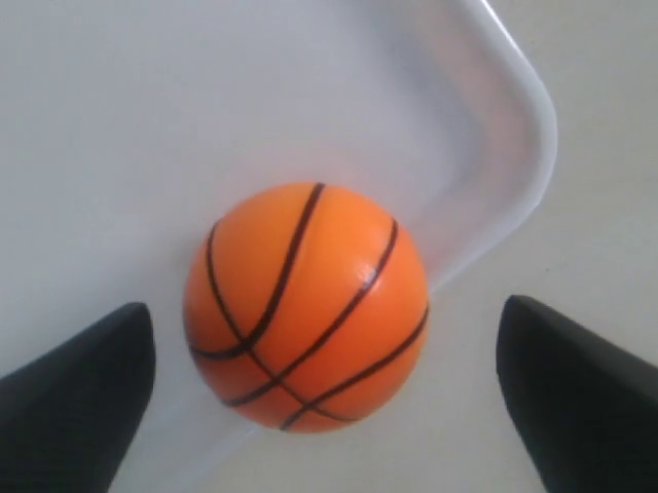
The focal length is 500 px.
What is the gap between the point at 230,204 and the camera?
14.6 cm

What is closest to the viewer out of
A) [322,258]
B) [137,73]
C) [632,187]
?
[322,258]

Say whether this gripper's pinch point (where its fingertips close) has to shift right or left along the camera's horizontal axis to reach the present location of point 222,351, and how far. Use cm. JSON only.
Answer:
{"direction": "left", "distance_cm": 2.2}

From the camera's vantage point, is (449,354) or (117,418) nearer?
(117,418)

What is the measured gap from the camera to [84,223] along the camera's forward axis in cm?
14.5

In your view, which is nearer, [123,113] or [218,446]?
[123,113]

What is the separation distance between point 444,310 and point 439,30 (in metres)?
0.084

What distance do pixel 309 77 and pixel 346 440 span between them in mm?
121

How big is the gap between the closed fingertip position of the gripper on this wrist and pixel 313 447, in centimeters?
7.2

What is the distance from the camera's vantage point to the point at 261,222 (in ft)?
0.335

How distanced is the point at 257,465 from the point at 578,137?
14.8 centimetres

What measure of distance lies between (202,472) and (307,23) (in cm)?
14.6

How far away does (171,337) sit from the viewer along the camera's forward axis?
157 millimetres

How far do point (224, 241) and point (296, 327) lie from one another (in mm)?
23

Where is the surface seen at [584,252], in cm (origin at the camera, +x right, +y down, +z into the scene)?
(8.1, 0.9, 16.0)

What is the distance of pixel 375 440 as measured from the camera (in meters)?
0.176

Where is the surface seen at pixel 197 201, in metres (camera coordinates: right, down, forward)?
(-0.037, -0.006, 0.145)

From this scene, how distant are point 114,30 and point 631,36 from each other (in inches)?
5.45

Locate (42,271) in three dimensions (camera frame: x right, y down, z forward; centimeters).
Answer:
(-8.2, 1.4, 14.8)

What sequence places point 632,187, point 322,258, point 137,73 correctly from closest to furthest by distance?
point 322,258, point 137,73, point 632,187

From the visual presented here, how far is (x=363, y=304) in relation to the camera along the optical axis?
0.097m

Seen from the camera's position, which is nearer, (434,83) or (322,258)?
(322,258)

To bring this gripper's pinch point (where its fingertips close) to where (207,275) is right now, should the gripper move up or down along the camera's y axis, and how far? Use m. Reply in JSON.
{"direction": "up", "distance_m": 0.021}

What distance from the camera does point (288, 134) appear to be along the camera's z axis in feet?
0.464

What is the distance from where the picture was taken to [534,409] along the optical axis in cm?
10.2

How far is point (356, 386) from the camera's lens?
99 mm

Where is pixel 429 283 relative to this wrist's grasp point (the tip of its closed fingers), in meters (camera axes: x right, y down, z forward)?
(0.030, -0.013, 0.035)
